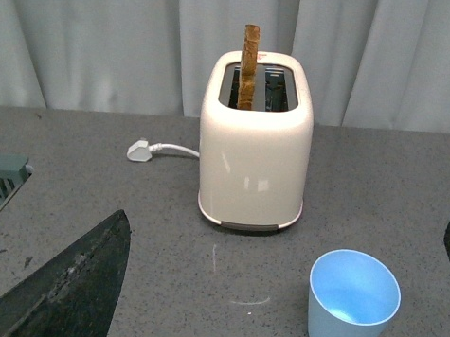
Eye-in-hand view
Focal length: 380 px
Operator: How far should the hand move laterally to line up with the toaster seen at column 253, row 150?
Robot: Left by 6 mm.
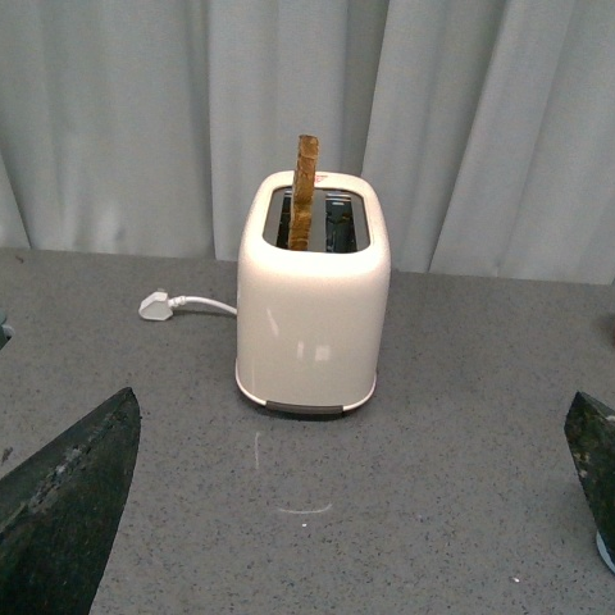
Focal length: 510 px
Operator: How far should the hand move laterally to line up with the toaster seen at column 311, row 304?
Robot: Left by 2 mm.
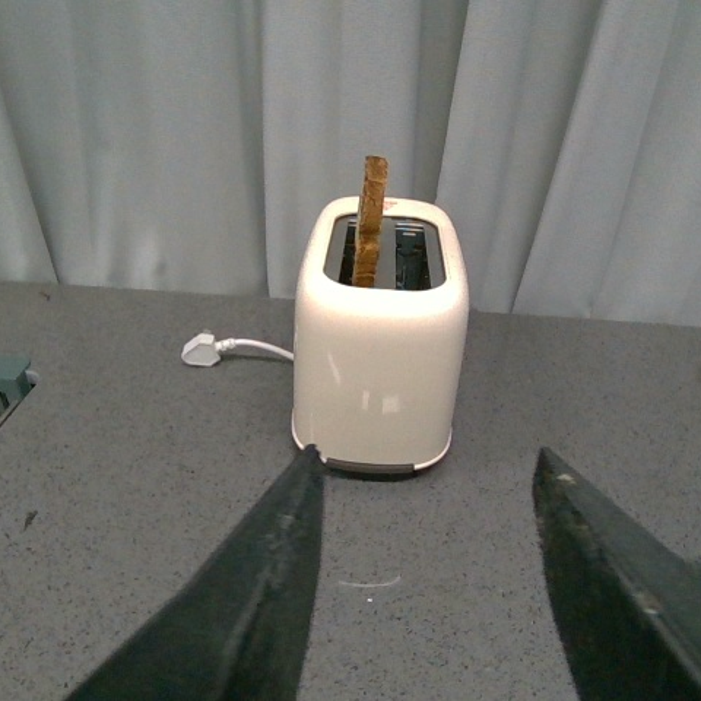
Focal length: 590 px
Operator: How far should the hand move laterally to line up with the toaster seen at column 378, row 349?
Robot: Left by 2 mm.
